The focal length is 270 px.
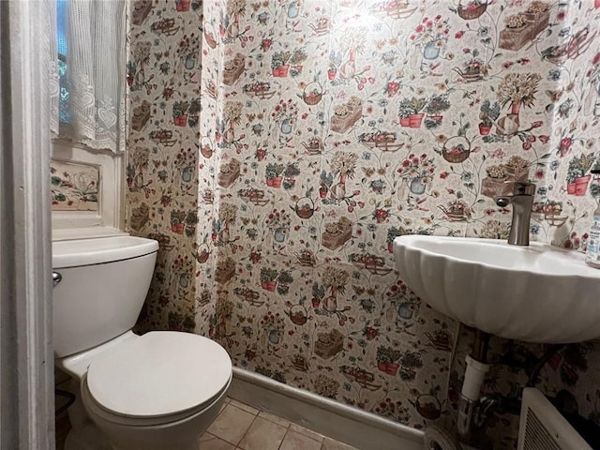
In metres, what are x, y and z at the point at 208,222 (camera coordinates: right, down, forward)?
(-0.40, -0.01, 1.15)

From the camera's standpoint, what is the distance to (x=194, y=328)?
112cm

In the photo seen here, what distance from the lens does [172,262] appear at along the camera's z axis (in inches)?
44.4

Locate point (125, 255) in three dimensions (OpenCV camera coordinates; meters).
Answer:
(-0.59, 0.10, 0.89)

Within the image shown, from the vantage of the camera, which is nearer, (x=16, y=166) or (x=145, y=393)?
(x=16, y=166)

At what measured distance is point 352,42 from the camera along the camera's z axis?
0.95m

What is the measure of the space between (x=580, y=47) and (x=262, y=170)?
102 cm

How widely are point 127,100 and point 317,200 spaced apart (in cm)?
93

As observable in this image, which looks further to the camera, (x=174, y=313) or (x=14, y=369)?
(x=174, y=313)

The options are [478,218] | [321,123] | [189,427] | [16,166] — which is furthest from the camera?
[321,123]

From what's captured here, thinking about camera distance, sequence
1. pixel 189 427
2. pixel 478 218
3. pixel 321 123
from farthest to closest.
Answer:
pixel 321 123 > pixel 478 218 > pixel 189 427

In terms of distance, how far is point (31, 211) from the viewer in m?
0.36

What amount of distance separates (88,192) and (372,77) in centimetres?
118

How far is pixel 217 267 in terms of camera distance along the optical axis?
48.3 inches

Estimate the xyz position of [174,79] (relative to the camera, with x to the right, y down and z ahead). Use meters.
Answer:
(-0.51, -0.59, 1.08)

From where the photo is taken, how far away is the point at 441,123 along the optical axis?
34.3 inches

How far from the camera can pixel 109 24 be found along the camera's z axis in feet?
3.39

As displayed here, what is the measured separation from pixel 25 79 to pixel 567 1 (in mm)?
1262

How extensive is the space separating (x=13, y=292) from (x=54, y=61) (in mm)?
852

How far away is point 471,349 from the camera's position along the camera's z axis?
2.76 feet

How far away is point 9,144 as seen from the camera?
0.33 metres

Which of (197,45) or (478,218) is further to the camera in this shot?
(197,45)

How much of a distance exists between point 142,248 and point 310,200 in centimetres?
65
